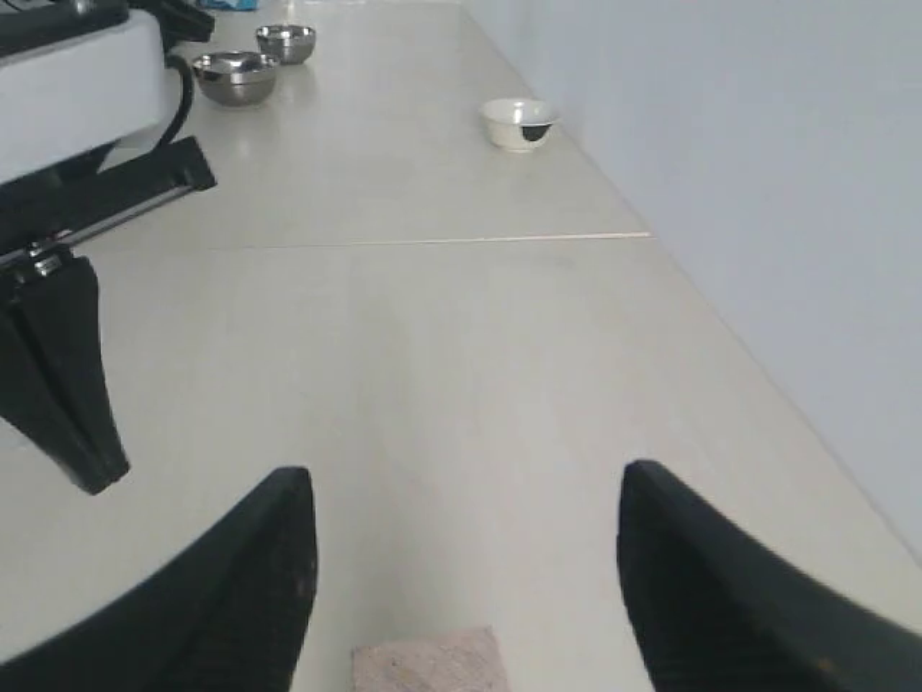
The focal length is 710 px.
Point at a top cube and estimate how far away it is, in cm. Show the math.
Position in the image: (428, 665)
Edges: (352, 659), (502, 659)
Size in pixels = 502 - 352 = 150 px
Actual size ~ 4.0 cm
Distance = focal length * actual size / size in pixels = 710 * 4.0 / 150 = 18.9 cm
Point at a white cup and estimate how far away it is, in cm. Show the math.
Position in the image: (519, 121)
Edges: (486, 125), (553, 125)
Size in pixels = 553 - 486 = 67 px
Actual size ~ 10.7 cm
Distance = focal length * actual size / size in pixels = 710 * 10.7 / 67 = 113.4 cm
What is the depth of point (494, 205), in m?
0.947
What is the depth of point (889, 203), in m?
0.534
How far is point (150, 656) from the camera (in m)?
0.067
